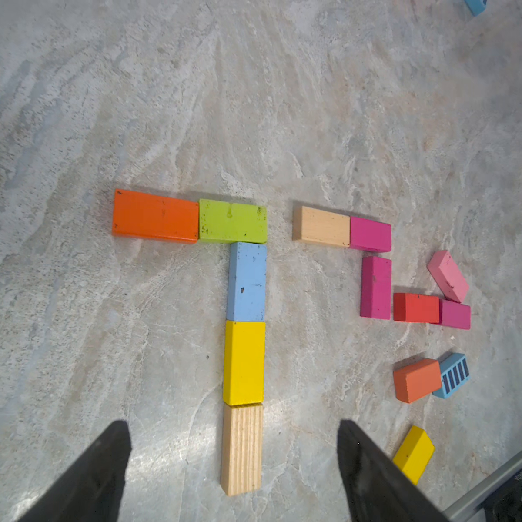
If the end effector should aim straight at the orange block at [149, 216], what in-plane move is needed? Roughly is fine. Use a full sentence.
To line the gripper up with the orange block at [149, 216], it should move 6 cm to the left and 2 cm up.
whats the distance to the striped blue block at [454, 365] from the gripper fingers
Roughly is fine. Use a full sentence.
The striped blue block at [454, 365] sits 37 cm from the gripper's fingertips.
from the fingertips, is the magenta stem block at [376, 294] under 37 cm away
Yes
State whether the pink block at [442, 267] appears left or right of the gripper. Use a full sentence.
Relative to my fingers, the pink block at [442, 267] is on my right.
How far does the hand need to go straight ahead to be even with the orange block at [149, 216]? Roughly is fine. Use a full sentence.
The axial distance from the jaws to the orange block at [149, 216] is 14 cm.
